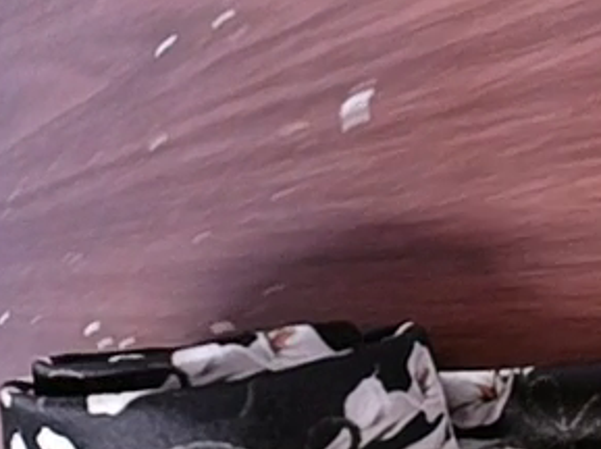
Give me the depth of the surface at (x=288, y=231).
14.4 centimeters
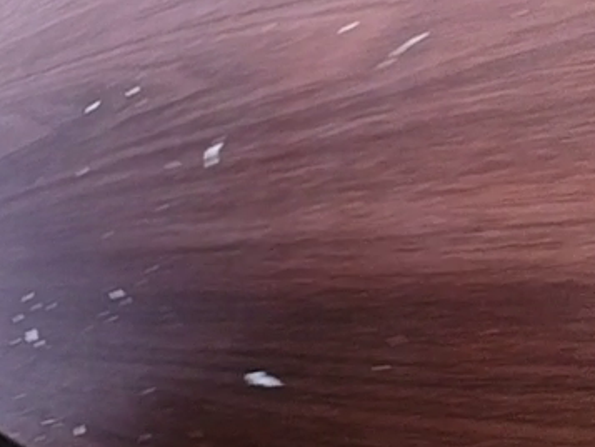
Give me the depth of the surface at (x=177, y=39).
18.8 centimeters
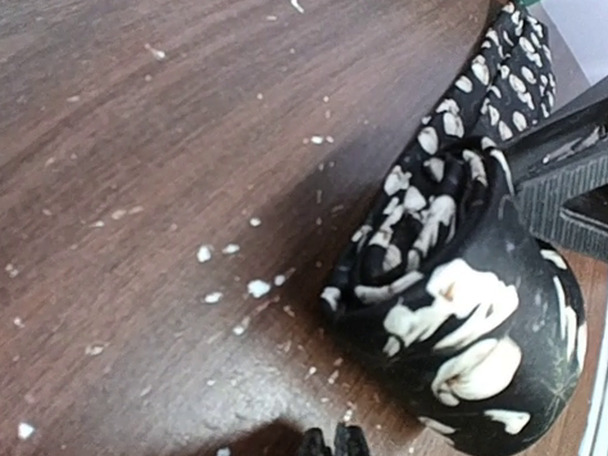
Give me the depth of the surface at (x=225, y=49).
11.6 centimeters
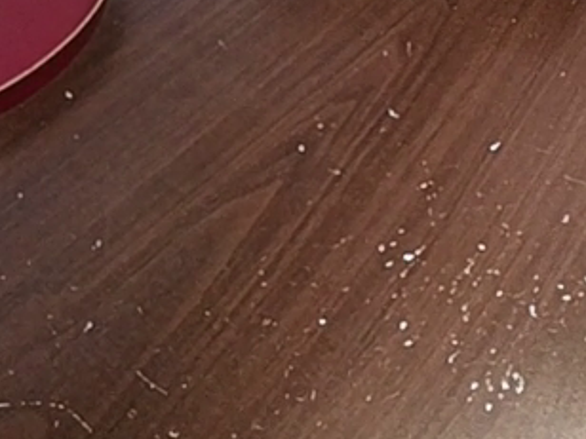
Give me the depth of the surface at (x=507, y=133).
39.9 centimeters
